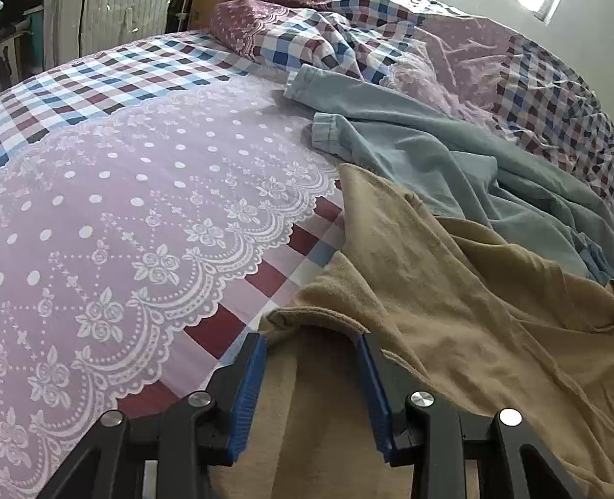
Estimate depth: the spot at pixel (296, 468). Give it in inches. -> 3.9 inches
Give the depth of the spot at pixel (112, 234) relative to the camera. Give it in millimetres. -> 145 millimetres
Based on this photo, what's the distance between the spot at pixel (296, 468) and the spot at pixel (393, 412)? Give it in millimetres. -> 61 millimetres
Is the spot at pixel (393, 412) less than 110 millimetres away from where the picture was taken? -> yes
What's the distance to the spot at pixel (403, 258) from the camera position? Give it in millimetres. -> 188 millimetres
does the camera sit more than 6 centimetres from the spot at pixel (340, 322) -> yes
